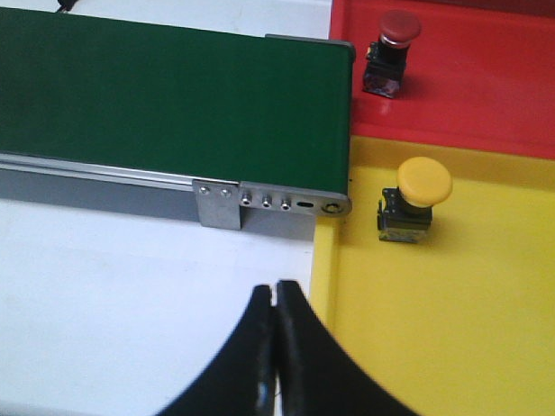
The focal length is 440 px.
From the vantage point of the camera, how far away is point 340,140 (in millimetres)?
333

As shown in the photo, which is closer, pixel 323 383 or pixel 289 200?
pixel 323 383

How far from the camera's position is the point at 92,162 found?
31.3 cm

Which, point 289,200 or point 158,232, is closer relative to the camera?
point 289,200

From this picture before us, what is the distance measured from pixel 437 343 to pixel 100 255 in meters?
0.27

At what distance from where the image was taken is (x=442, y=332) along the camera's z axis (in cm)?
33.3

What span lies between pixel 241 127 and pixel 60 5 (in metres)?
0.32

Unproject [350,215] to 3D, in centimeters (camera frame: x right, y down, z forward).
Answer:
(6.3, 0.6, 37.9)

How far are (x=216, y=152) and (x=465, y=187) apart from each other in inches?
8.84

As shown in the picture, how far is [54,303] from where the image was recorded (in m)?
0.33

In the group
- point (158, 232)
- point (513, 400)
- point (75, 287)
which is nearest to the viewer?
point (513, 400)

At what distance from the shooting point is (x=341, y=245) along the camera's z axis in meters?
0.36

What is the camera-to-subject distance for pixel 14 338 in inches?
12.61

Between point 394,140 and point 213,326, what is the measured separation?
0.21m

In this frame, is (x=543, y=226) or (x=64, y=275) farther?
(x=543, y=226)

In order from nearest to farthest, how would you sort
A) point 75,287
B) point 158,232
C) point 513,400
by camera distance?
point 513,400, point 75,287, point 158,232

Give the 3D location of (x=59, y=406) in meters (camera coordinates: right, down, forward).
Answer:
(-0.146, 0.133, 0.301)

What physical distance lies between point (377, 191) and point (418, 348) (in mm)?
134

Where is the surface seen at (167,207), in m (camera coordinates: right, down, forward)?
(-0.094, 0.000, 0.377)

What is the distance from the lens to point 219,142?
32.6 centimetres

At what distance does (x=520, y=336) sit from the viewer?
334 millimetres

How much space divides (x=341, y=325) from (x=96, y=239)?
0.673ft

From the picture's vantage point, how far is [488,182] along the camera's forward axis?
0.40m
